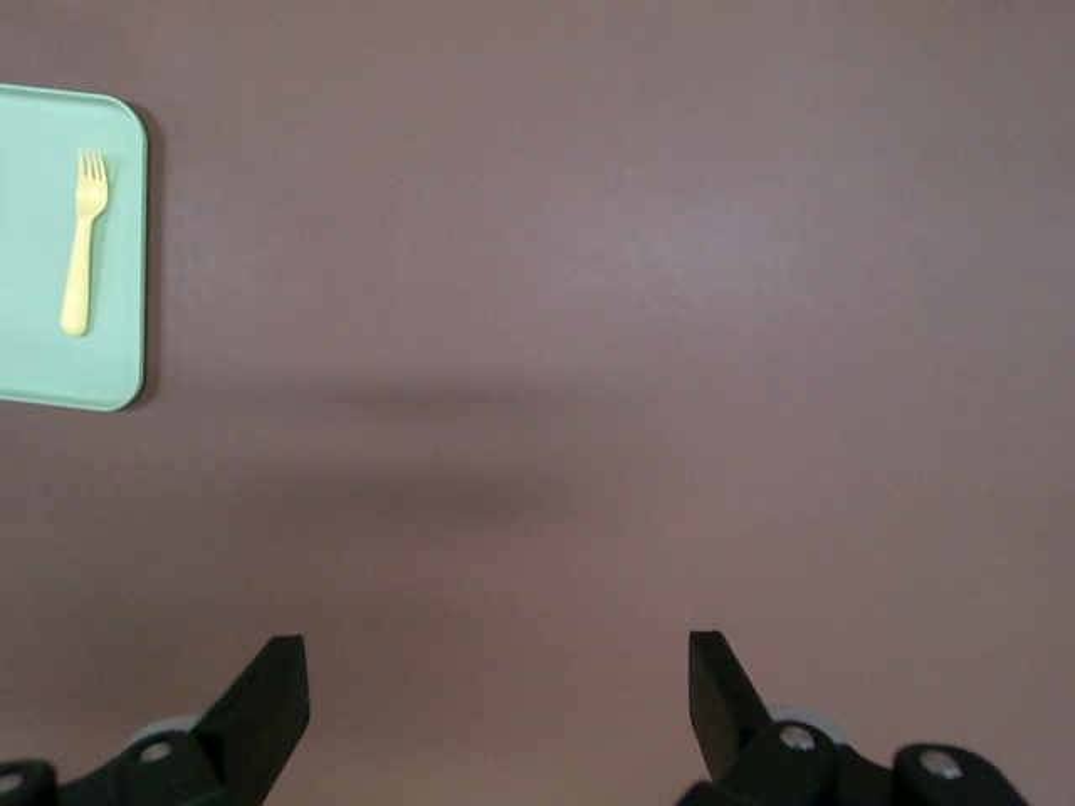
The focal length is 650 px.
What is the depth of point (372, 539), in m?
0.587
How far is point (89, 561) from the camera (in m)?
0.608
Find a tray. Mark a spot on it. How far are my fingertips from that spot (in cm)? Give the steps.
Where the fingertips would meet: at (498, 642), depth ≈ 16.4 cm
Tray: at (91, 370), depth ≈ 57.5 cm
Forward = object depth - fingertip depth = 57.5 - 16.4 = 41.1 cm
Right of the fingertips ≈ -39.1 cm
Down from the fingertips ≈ -9.1 cm
Straight-line distance = √(forward² + right² + down²) = √(41.1² + (-39.1)² + (-9.1)²) = 57.5 cm
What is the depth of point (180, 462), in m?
0.586
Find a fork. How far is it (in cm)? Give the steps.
Location: (91, 193)
Edges: (75, 335), (96, 152)
Size in pixels = √((96 - 75)² + (335 - 152)²) = 184 px
True size ≈ 15.8 cm
Depth = focal length × true size / size in pixels = 650 × 15.8 / 184 = 55.8 cm
